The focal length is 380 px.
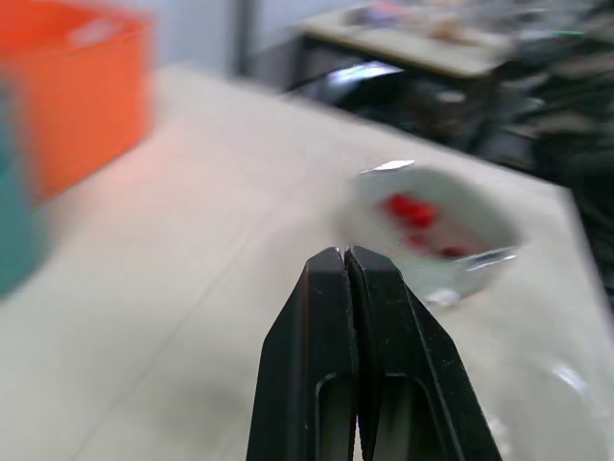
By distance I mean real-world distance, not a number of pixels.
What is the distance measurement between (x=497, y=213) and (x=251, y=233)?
0.26m

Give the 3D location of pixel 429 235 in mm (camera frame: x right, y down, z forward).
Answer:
(133, 2, 423)

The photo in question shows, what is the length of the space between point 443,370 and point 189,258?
0.35m

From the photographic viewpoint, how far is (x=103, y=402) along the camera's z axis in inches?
10.12

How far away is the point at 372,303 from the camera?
0.07 metres

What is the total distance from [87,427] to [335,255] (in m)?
0.25

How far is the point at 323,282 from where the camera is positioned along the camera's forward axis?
7.2cm

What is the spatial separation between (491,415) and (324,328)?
294mm

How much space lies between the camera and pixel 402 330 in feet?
0.21

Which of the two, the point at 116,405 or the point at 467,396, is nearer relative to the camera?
the point at 467,396

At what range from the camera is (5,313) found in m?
0.30

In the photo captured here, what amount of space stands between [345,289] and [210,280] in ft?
1.00

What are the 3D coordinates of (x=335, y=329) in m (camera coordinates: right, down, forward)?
(0.004, 0.016, 0.063)

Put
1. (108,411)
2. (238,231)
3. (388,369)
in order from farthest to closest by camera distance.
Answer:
(238,231)
(108,411)
(388,369)

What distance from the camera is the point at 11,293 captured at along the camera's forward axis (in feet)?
1.03

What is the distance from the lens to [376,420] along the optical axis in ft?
0.20

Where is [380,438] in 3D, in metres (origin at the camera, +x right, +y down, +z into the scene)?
(0.012, 0.034, 0.064)

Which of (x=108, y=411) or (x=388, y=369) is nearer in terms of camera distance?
(x=388, y=369)

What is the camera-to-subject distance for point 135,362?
11.13 inches

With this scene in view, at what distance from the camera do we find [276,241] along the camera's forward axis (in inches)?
16.33

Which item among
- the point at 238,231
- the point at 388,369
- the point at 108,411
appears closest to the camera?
the point at 388,369

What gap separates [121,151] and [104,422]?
0.36m
